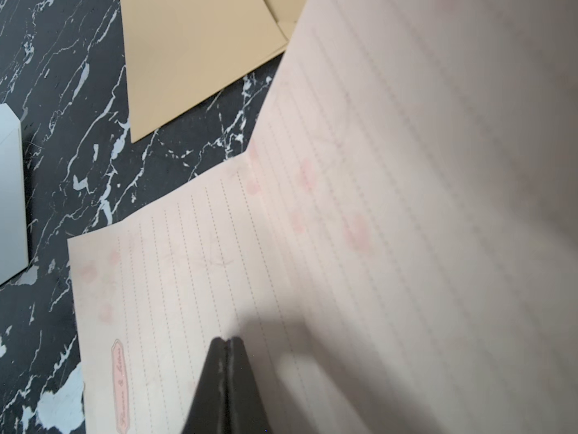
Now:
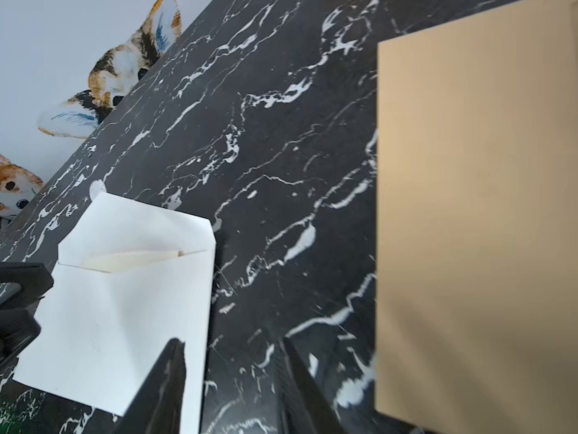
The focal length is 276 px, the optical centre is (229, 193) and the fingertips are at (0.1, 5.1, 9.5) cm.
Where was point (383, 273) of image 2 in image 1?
[129, 56]
